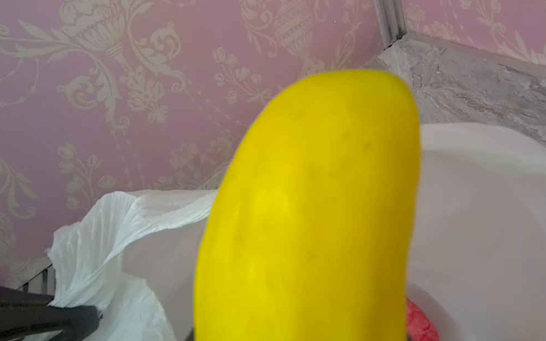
1. What's the depth to the spot at column 172, row 86, in mm? Leave out the unit.
590
2. Between the spot at column 205, row 278 and the spot at column 409, row 33, what's closest to the camera?
spot at column 205, row 278
3. Compare the spot at column 101, row 188 with the spot at column 48, row 329: which one is closer to the camera?
spot at column 48, row 329
4. Find how much deeper the spot at column 311, row 37 is than the spot at column 187, row 339 in this image. [mm] Leave out the unit.
583
5. So how far is the spot at column 205, row 278 from the spot at column 409, row 33, in mm? Leave out the unit.
732
